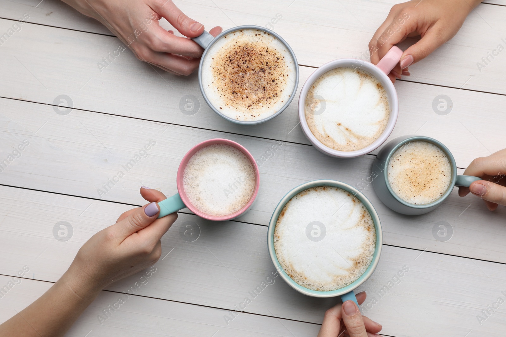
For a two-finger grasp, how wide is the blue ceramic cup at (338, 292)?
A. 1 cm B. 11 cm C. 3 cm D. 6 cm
B.
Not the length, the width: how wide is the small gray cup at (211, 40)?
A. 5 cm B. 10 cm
B.
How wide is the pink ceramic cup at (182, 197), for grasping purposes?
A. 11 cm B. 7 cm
B.
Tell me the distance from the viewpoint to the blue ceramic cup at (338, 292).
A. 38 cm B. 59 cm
A.
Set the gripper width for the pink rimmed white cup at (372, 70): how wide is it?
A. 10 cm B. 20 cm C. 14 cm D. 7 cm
A.
